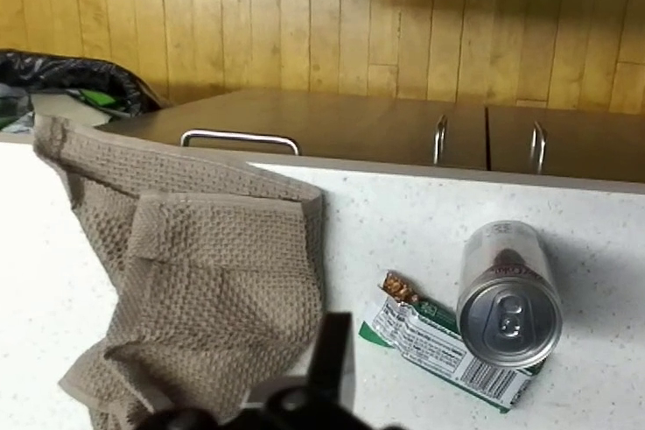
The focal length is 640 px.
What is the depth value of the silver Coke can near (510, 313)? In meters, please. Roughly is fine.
around 0.34 m
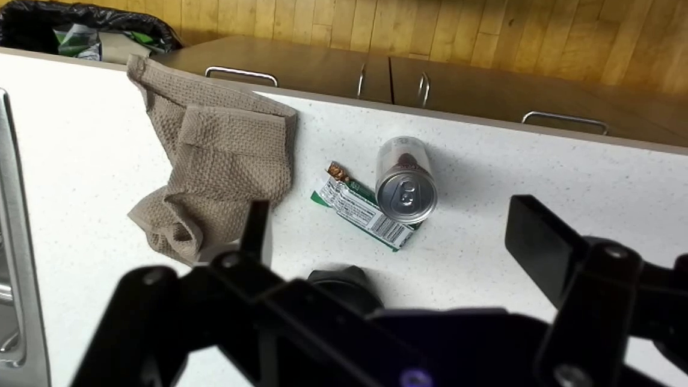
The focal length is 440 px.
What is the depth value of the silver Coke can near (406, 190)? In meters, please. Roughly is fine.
around 0.40 m
